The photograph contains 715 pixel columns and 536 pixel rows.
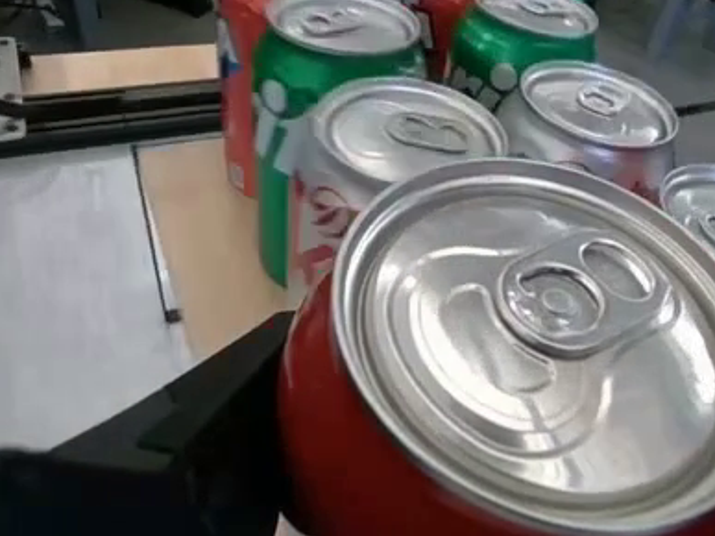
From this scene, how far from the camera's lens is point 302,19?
0.683ft

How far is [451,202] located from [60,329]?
417 mm

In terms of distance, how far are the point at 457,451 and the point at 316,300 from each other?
3.0cm

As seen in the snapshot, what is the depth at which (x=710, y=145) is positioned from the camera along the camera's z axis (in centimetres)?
240.7

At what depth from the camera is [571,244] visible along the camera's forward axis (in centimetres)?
8.1

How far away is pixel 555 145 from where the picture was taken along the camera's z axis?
17.8 centimetres

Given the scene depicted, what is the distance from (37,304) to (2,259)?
0.057 metres

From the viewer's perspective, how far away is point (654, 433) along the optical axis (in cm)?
6.5

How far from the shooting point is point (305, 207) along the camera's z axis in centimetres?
16.7

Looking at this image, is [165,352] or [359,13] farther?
[165,352]

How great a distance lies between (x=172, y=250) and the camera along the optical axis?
0.971 feet

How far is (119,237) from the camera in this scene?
50.6 cm

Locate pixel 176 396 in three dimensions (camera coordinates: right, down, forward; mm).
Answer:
(-21, 15, 76)

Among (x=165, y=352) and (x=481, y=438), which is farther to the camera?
(x=165, y=352)

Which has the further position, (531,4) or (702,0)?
(702,0)

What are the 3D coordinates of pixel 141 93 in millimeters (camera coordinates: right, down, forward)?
(-217, -178, 633)

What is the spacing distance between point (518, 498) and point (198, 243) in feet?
0.848

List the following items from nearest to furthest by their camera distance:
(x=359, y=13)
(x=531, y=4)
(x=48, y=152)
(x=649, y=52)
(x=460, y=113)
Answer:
1. (x=460, y=113)
2. (x=359, y=13)
3. (x=531, y=4)
4. (x=48, y=152)
5. (x=649, y=52)

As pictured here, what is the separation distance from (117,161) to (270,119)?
40.4 cm

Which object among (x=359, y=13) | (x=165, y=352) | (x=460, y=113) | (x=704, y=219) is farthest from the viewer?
(x=165, y=352)

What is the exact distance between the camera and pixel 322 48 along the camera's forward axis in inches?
7.62

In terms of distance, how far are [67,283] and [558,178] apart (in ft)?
1.479

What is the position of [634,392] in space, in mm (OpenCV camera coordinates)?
(33, 15, 69)
